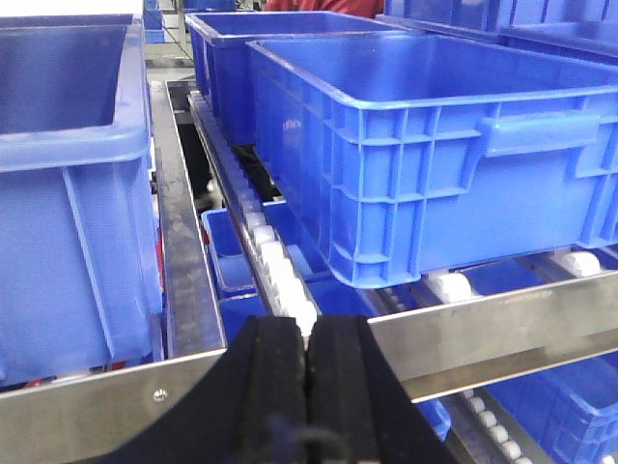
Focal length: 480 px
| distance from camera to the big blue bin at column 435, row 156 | 0.383 m |
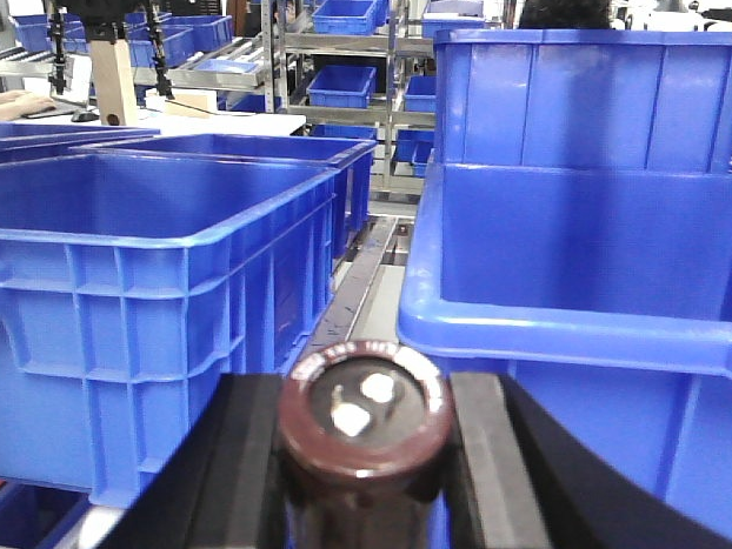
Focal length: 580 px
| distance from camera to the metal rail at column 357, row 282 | 0.725 m |
